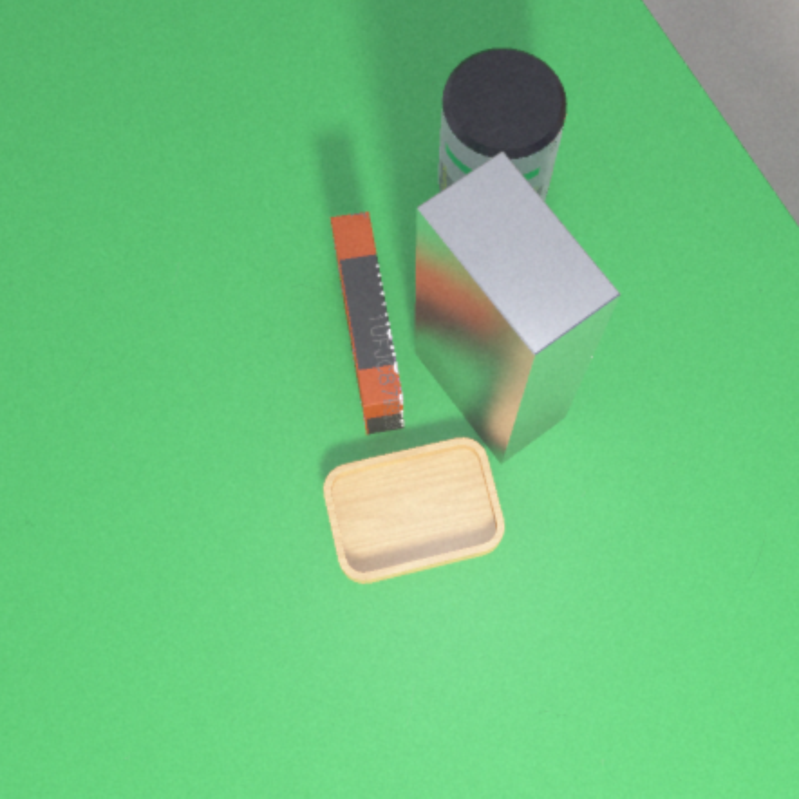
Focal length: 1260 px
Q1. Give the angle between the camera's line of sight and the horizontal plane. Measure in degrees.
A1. 74 degrees.

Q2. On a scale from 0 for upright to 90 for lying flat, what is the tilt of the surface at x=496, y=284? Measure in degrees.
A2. 89 degrees.

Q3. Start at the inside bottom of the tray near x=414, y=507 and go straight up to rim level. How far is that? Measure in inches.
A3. 0.4 in.

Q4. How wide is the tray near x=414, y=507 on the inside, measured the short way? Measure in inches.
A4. 2.5 in.

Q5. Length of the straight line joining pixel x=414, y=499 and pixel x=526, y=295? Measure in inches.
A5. 9.0 in.

